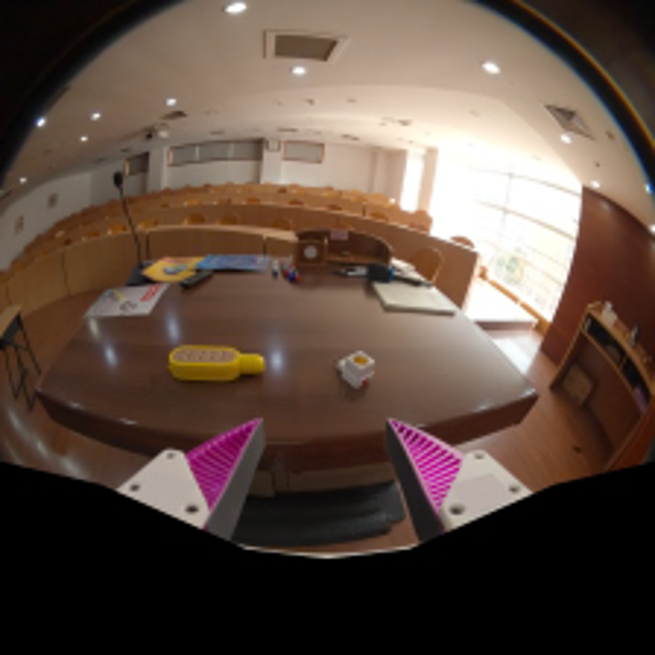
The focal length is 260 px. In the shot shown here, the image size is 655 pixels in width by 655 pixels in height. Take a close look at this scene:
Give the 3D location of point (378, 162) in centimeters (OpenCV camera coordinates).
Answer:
(150.6, -486.4, 634.7)

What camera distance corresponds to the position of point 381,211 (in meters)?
3.942

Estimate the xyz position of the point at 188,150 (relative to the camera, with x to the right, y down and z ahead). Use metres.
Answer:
(-4.219, -5.326, 5.422)

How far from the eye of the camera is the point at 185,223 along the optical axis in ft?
9.956

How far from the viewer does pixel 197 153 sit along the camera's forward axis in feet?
18.210

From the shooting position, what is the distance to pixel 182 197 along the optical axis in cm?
467.9

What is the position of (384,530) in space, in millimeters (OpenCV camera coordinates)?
(266, 959, 882)

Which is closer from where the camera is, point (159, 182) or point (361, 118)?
point (361, 118)

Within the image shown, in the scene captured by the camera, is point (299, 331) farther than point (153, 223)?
No

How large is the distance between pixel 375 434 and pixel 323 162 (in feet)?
25.132

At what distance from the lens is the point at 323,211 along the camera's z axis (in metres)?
3.103

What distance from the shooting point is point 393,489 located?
108.5cm

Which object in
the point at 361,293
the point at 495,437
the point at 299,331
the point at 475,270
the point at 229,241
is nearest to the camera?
the point at 299,331

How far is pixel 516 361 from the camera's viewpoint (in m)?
2.355

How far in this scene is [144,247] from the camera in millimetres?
2436

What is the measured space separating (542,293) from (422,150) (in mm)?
4351

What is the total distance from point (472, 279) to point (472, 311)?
0.665 metres

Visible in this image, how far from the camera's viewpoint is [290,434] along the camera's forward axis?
1.139ft

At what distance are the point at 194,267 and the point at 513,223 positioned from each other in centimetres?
519.4

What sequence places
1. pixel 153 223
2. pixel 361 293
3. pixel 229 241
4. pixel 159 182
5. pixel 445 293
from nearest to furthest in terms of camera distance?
pixel 361 293 → pixel 229 241 → pixel 445 293 → pixel 153 223 → pixel 159 182

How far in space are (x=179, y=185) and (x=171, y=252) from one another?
5.630 metres

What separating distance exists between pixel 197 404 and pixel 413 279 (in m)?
0.858

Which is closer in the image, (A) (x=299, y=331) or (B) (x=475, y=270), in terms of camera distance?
(A) (x=299, y=331)
